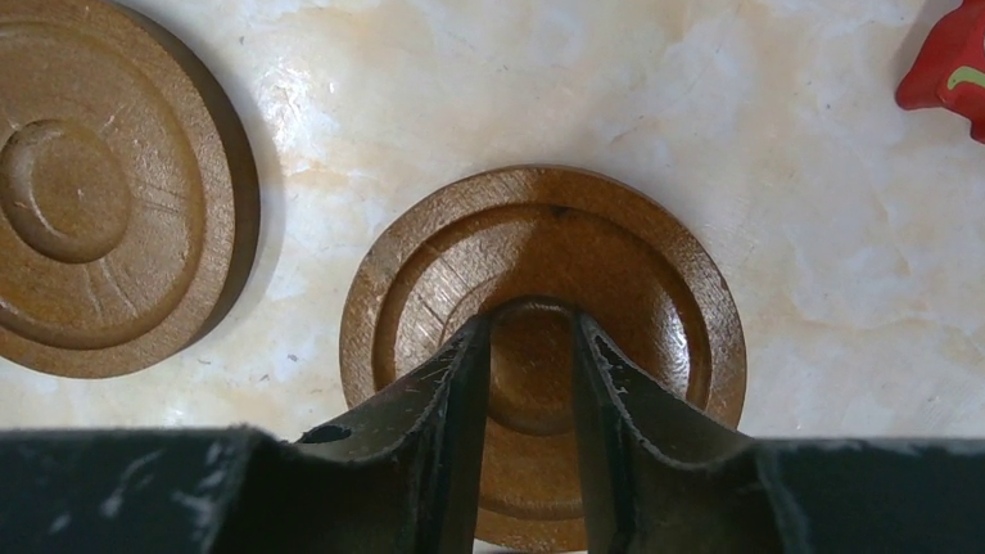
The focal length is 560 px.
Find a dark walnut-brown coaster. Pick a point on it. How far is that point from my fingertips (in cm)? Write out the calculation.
Where the fingertips would meet: pixel (530, 326), depth ≈ 14.9 cm
Dark walnut-brown coaster: pixel (130, 203), depth ≈ 15.6 cm
Forward = object depth - fingertip depth = 15.6 - 14.9 = 0.7 cm
Right of the fingertips ≈ -11.4 cm
Down from the fingertips ≈ -3.3 cm
Total distance = √(forward² + right² + down²) = √(0.7² + (-11.4)² + (-3.3)²) = 11.9 cm
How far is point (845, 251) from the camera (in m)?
0.144
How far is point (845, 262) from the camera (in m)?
0.145
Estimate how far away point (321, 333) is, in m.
0.164
